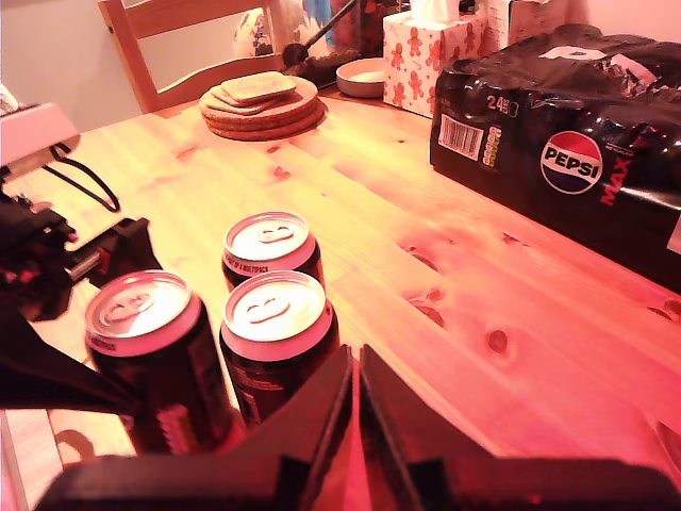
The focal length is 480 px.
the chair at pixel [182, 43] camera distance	1.771 meters
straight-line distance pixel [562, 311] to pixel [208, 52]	1.803 meters
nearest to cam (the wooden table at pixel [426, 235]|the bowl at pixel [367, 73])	the wooden table
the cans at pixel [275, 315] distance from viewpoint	0.250 meters
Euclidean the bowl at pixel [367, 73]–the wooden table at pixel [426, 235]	0.445 meters
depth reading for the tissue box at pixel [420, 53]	0.671 meters
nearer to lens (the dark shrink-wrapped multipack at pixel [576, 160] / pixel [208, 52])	the dark shrink-wrapped multipack at pixel [576, 160]
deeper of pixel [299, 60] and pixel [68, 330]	pixel [299, 60]
